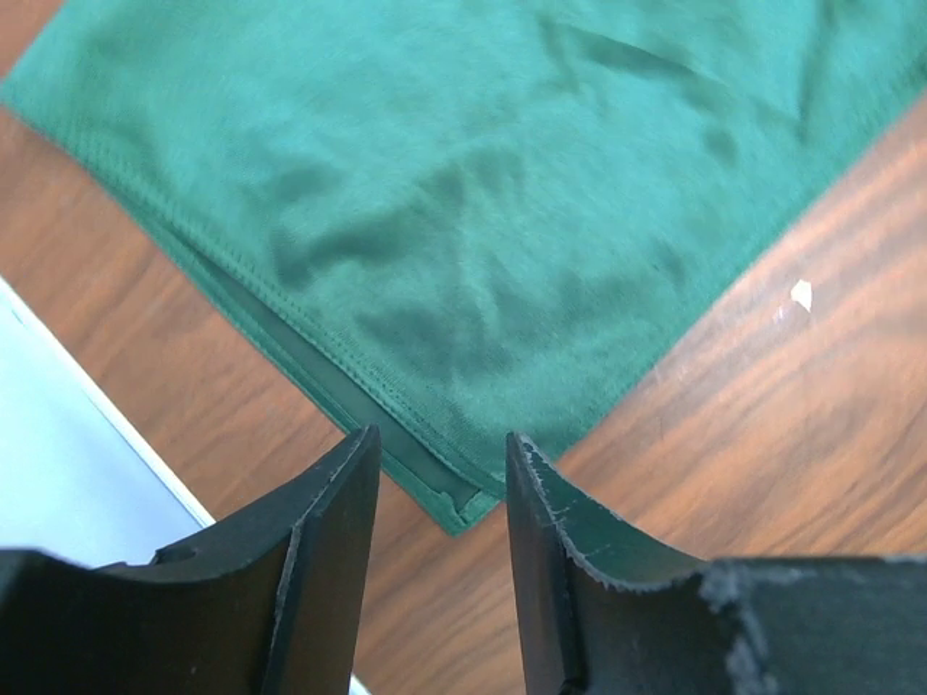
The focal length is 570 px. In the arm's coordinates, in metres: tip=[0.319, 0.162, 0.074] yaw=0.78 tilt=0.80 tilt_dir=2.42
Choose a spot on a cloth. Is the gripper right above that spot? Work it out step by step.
Cloth: at (465, 210)
Where the gripper would land: (460, 410)
Offset right in the image ≈ 0.002 m
Offset up in the image ≈ 0.074 m
Image right, in the arm's axes = (cos(yaw), sin(yaw)) = (cos(0.78), sin(0.78)) = (0.711, 0.703)
Image up, in the arm's axes = (-sin(yaw), cos(yaw)) = (-0.703, 0.711)
Move = offset right × image right + offset up × image up = 0.002 × (0.711, 0.703) + 0.074 × (-0.703, 0.711) = (-0.051, 0.054) m
Target = tip + move = (0.319, 0.162) + (-0.051, 0.054) = (0.268, 0.216) m
Length of the move = √((-0.051)² + 0.054²) = 0.074 m
Lined up (within 0.02 m)? 0.074 ≥ 0.02, so no
